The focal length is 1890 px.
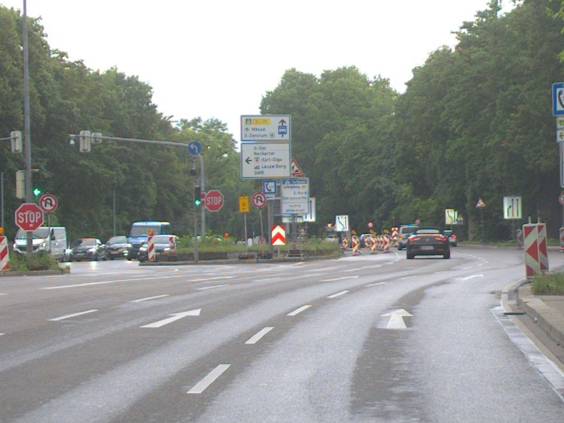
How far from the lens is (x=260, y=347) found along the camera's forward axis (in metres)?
21.0

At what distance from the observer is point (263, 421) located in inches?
527

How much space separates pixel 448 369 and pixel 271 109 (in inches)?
2414

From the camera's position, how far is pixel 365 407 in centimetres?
1450

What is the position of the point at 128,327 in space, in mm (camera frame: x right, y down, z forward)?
(-1955, 1467, 24080)

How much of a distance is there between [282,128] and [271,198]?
7158mm

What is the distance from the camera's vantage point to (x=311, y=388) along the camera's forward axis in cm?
1607

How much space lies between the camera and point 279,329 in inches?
939

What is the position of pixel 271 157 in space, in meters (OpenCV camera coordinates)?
(-0.44, -2.25, 78.92)

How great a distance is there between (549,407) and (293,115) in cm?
6452

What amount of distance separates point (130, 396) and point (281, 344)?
596 cm

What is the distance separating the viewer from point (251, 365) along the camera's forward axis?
1846 cm

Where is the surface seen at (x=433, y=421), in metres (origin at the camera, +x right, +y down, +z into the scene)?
(1.09, 1.50, 13.52)

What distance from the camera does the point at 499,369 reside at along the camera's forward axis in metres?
18.0

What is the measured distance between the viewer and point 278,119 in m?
79.0

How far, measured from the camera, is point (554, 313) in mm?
25762
